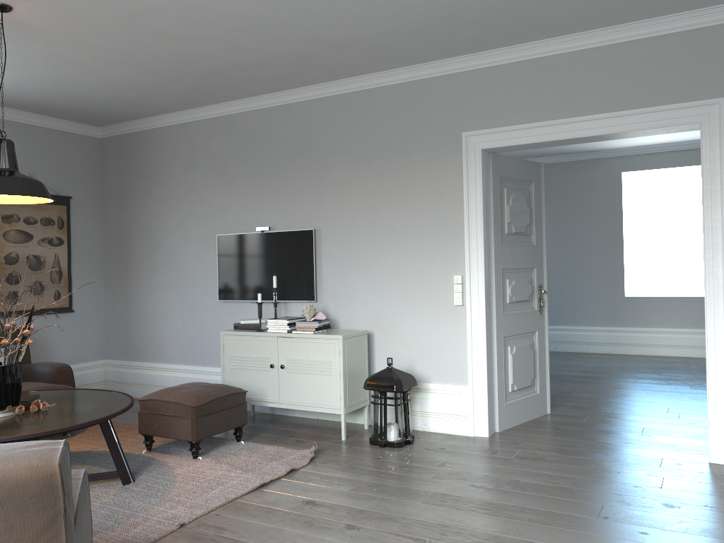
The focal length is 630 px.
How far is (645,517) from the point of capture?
119 inches

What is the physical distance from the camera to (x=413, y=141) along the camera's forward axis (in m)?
4.77

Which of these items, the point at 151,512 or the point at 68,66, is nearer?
the point at 151,512

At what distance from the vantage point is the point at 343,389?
4499mm

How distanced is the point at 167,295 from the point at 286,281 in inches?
57.0

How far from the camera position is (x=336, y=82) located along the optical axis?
5.02m

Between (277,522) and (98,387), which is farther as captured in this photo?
(98,387)

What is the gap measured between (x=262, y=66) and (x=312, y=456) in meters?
2.79

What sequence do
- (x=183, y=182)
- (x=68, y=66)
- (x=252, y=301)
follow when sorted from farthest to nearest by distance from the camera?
(x=183, y=182) > (x=252, y=301) > (x=68, y=66)

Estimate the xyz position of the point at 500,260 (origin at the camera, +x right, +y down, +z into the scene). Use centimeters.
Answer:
(104, -5, 469)

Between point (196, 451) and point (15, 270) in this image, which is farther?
point (15, 270)

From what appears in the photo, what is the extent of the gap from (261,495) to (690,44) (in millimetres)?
3696

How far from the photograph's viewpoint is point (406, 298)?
4818 millimetres

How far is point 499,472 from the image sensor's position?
373 cm

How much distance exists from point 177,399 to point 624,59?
364cm

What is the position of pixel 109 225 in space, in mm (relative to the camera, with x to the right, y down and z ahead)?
(-2595, -428, 6454)

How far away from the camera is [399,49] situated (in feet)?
14.2

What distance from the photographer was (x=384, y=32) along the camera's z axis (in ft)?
13.1

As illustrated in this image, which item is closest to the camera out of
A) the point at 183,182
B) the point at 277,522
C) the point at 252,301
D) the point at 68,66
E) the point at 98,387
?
the point at 277,522

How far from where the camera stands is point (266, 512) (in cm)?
320

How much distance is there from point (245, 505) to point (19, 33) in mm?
3145

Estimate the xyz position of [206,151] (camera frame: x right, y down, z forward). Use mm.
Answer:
(-1442, -1071, 5798)

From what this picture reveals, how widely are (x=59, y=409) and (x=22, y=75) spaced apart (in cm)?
266
